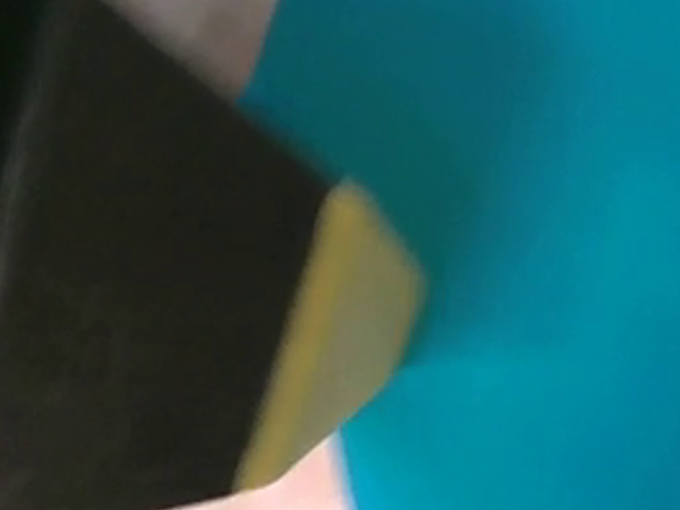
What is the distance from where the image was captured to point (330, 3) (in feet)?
0.492

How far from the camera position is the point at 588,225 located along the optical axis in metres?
0.129

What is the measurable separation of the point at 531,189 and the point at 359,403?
0.035 meters

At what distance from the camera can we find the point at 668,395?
0.403ft

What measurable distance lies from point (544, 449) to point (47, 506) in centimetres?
6.7

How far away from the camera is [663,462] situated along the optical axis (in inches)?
4.84

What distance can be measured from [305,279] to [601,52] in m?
0.052

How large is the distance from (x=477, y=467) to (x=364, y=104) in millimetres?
53

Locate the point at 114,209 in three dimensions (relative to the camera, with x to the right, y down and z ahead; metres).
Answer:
(-0.019, -0.004, 0.085)

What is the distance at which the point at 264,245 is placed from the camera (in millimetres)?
97

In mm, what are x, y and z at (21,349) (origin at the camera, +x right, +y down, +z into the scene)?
(-27, 8, 83)

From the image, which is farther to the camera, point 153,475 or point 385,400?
point 385,400

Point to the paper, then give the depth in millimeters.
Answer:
[668, 212], 124 millimeters

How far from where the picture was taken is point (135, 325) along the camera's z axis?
0.089 meters

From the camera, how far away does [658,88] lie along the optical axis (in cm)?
12.5

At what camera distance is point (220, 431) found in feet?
0.328

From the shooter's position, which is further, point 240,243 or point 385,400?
point 385,400
